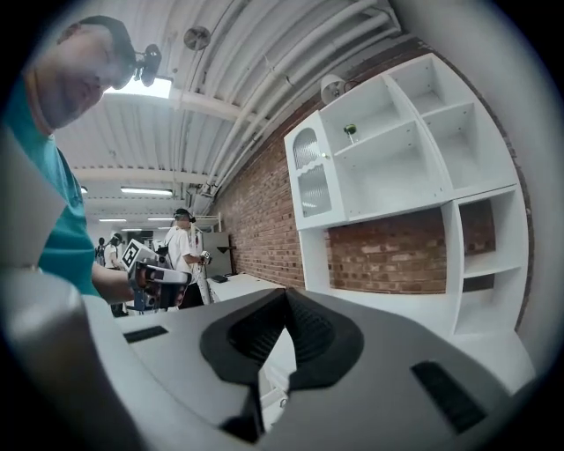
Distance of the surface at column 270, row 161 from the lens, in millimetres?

Maybe 1493 millimetres.

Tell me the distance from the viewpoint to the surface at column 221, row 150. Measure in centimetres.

Maybe 160.0 centimetres.

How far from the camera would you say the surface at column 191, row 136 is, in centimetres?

Depth: 159.6 centimetres.

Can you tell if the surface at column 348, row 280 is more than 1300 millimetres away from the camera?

no

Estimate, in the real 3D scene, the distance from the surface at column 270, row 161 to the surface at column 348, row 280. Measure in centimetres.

I'd say 145.1 centimetres.

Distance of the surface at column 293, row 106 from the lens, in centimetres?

The depth is 111.2 centimetres.

